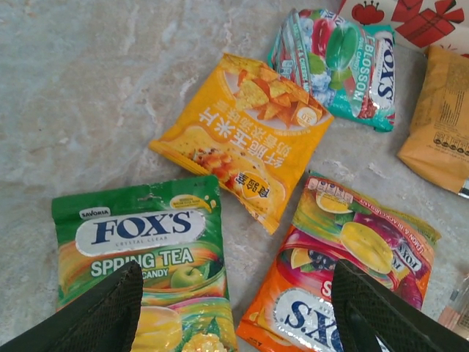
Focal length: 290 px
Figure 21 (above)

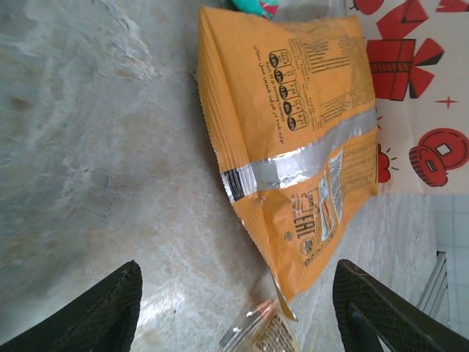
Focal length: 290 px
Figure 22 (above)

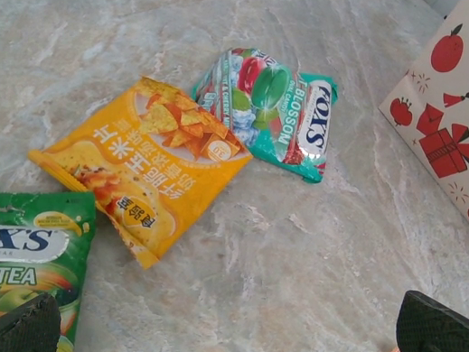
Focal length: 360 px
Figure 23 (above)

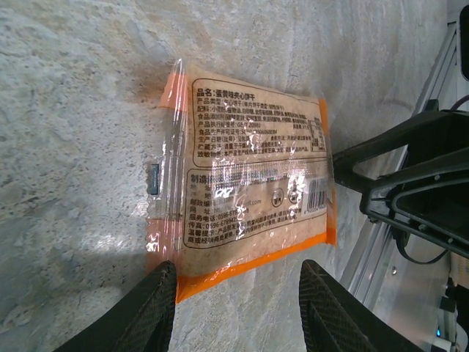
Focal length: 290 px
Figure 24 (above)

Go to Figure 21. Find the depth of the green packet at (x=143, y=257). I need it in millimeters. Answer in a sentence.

Seen from the camera, the green packet at (x=143, y=257) lies at a depth of 213 mm.

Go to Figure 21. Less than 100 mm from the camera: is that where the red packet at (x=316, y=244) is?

no

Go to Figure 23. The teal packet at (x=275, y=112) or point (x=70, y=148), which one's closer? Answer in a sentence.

Of the two, point (x=70, y=148) and the teal packet at (x=275, y=112), the one nearest the camera is point (x=70, y=148).

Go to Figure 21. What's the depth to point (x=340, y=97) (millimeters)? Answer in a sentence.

Along the camera's viewing axis, point (x=340, y=97) is 303 mm out.

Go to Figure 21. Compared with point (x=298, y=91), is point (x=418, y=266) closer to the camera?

yes

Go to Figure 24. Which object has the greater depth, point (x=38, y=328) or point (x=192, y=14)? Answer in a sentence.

As for point (x=38, y=328) and point (x=192, y=14), the farther away is point (x=192, y=14).

